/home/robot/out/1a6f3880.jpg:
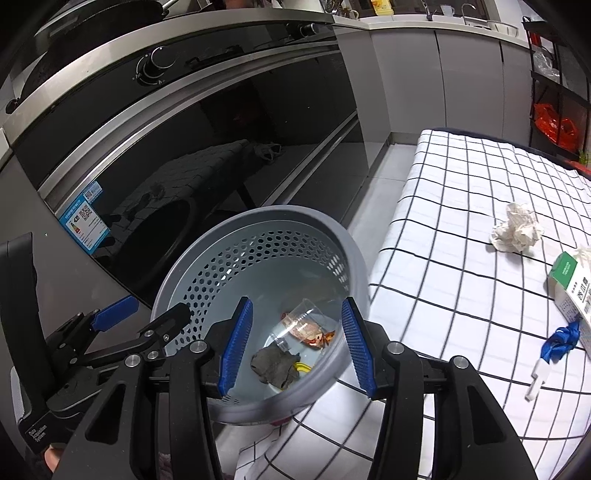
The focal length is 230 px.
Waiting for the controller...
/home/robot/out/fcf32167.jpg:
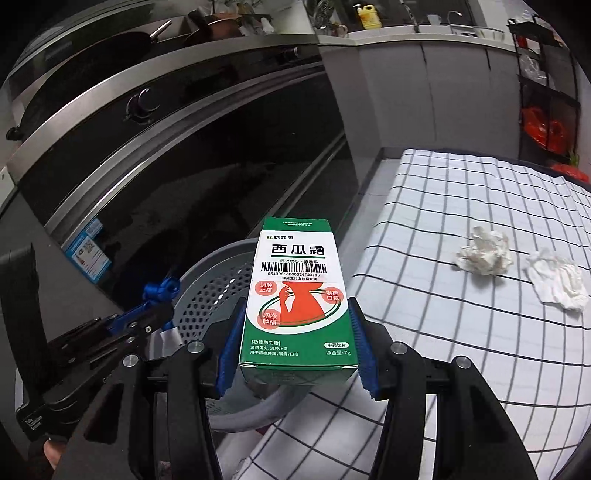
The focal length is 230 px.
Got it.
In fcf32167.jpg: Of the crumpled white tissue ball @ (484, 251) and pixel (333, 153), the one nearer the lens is the crumpled white tissue ball @ (484, 251).
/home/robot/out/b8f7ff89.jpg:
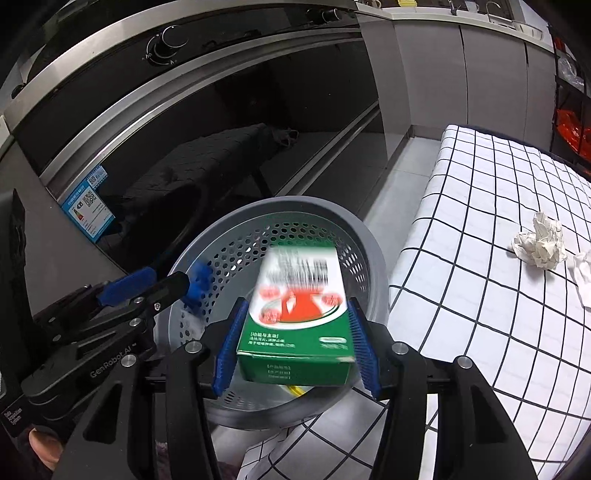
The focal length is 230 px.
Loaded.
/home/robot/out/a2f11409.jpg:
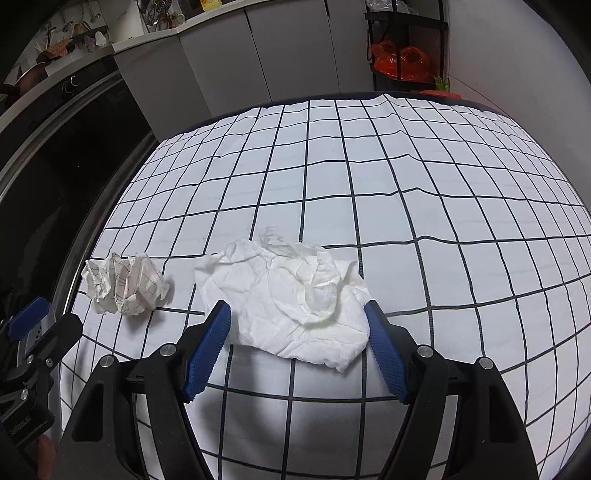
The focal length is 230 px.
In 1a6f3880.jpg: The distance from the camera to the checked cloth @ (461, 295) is 6.6 inches.
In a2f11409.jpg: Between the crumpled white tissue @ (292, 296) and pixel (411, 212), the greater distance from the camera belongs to pixel (411, 212).
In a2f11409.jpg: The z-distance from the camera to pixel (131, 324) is 5.8 inches.
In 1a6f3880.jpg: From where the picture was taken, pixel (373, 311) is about 7.4 inches away.
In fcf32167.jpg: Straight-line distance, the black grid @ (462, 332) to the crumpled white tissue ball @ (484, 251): 3.4 inches.
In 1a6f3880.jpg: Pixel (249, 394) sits 12.8 inches from the camera.
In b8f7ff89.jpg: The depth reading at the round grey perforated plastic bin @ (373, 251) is 7.5 inches.
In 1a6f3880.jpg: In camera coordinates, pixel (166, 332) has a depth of 5.0 inches.
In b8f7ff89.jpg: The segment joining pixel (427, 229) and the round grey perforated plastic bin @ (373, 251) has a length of 3.1 inches.
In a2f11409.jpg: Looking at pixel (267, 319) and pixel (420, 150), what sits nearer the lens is pixel (267, 319).
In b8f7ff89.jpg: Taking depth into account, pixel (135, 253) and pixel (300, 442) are 11.4 inches apart.
